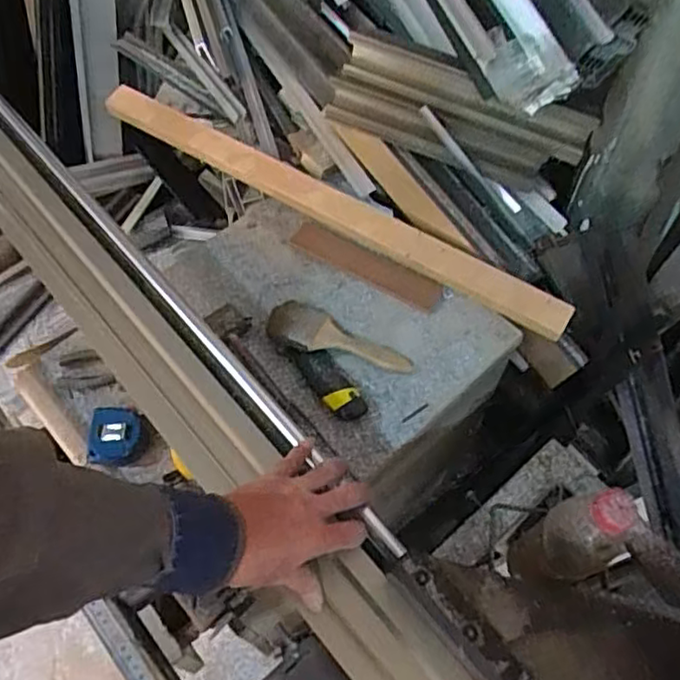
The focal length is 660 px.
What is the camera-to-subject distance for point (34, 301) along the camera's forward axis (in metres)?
1.26

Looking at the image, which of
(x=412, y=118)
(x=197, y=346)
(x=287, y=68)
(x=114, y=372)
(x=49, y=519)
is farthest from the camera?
(x=287, y=68)

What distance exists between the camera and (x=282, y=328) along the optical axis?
812mm

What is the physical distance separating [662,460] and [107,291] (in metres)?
0.74

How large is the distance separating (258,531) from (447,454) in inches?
23.77

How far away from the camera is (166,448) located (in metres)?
0.76

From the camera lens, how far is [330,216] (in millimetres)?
899

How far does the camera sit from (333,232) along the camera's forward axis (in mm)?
898

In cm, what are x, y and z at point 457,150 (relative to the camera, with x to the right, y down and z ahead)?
(16.3, -26.3, 91.1)

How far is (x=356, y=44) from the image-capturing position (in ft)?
2.81

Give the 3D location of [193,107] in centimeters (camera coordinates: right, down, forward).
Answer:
(-25.3, -40.1, 113.5)

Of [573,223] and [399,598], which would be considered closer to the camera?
[399,598]

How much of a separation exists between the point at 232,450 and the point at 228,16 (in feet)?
2.39

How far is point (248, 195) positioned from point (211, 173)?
0.579 feet

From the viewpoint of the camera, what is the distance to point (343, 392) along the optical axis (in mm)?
776

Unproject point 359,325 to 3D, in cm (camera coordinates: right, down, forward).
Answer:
(2.5, -1.9, 85.0)

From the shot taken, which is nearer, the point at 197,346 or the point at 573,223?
the point at 197,346

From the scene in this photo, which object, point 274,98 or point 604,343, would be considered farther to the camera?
point 274,98

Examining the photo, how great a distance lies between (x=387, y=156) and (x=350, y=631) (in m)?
0.64

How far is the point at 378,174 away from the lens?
96.4 centimetres

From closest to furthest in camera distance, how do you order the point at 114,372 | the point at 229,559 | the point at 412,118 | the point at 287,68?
the point at 229,559
the point at 114,372
the point at 412,118
the point at 287,68

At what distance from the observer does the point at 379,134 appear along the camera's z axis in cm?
92.8

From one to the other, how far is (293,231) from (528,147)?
0.34 meters
